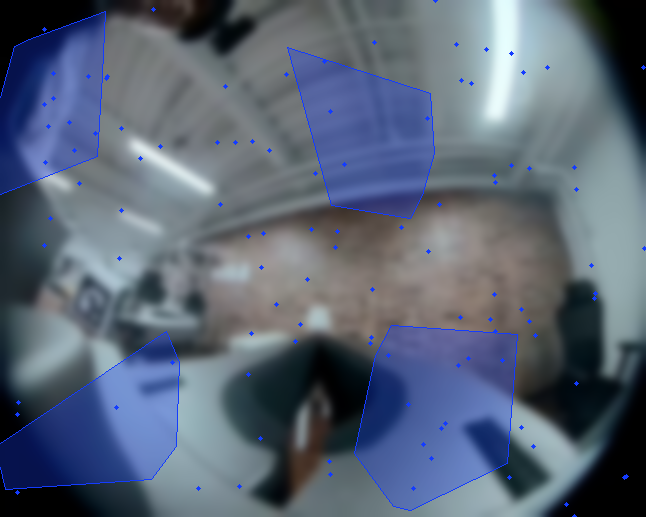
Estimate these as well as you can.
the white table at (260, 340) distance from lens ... 1.21 m
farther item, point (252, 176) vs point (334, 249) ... Point (252, 176)
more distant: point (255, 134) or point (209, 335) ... Point (209, 335)
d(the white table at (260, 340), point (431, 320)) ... 1.50 m
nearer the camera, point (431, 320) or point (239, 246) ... Point (431, 320)
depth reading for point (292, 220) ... 1.97 m
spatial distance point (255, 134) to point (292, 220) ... 1.09 m
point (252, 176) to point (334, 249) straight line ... 1.73 m
